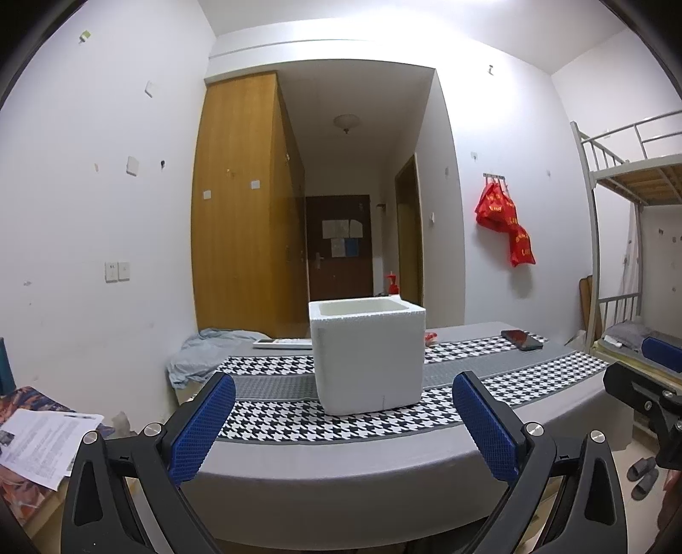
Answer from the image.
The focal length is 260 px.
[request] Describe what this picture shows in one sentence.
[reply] A gripper with blue pads faces a cloth-covered table holding a white foam box, in a white-walled room with a wooden wardrobe, a brown door and a metal bunk bed.
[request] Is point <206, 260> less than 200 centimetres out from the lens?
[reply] Yep
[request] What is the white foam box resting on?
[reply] The white foam box is on a table covered with a grey and houndstooth-patterned cloth.
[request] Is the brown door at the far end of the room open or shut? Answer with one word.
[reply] Shut
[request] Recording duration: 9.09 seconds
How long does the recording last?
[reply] The recording lasts 9.09 seconds.
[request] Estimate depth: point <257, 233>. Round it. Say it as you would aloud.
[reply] One hundred sixty-one centimetres
